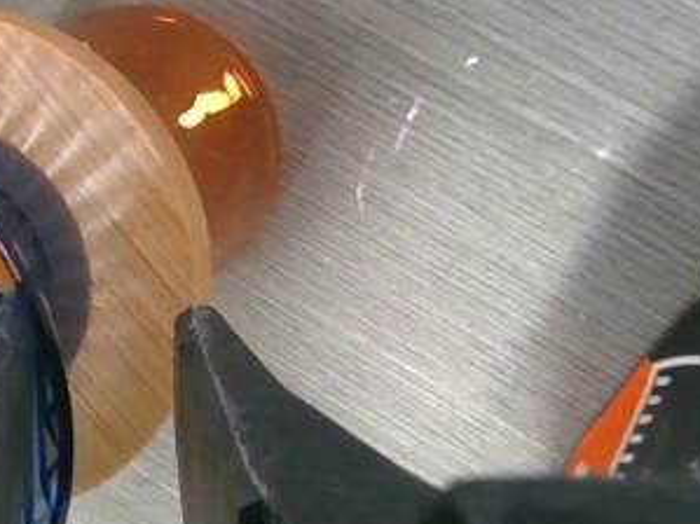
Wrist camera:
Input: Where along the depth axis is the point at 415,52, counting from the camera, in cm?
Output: 29.8 cm
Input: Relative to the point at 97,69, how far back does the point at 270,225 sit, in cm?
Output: 15.1 cm
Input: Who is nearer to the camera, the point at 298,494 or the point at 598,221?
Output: the point at 298,494
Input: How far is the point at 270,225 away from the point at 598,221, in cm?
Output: 9.4 cm
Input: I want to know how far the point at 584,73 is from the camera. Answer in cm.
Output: 29.6 cm
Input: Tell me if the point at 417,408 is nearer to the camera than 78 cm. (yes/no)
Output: yes
